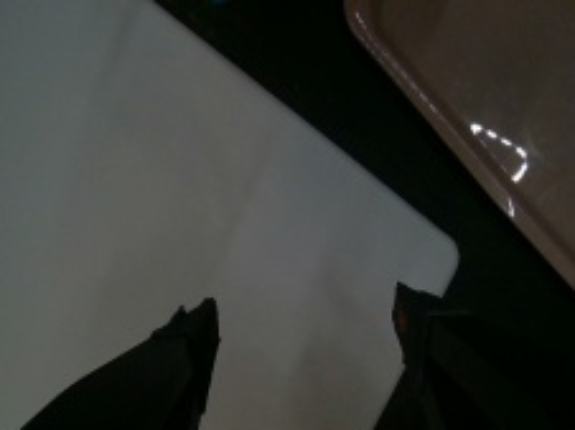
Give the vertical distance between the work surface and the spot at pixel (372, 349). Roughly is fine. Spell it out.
zero centimetres
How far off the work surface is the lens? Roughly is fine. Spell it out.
twenty centimetres
